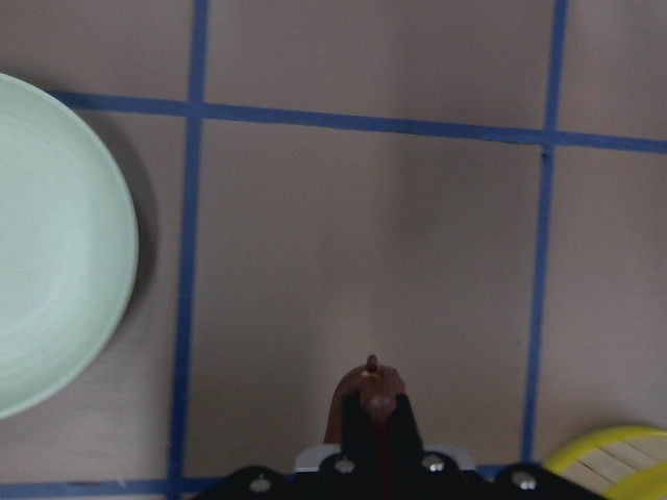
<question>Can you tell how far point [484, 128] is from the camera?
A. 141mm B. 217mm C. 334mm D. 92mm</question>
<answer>C. 334mm</answer>
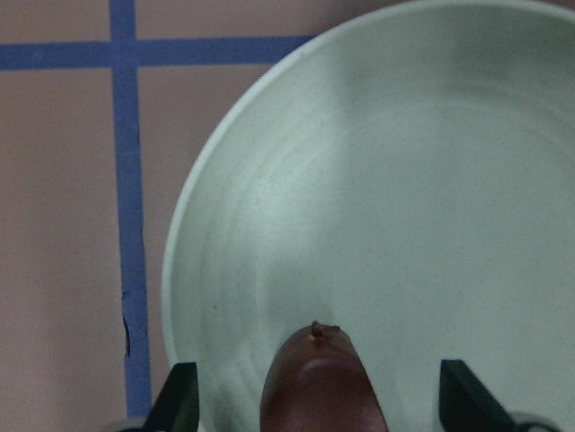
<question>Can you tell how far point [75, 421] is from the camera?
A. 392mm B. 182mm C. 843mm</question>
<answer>B. 182mm</answer>
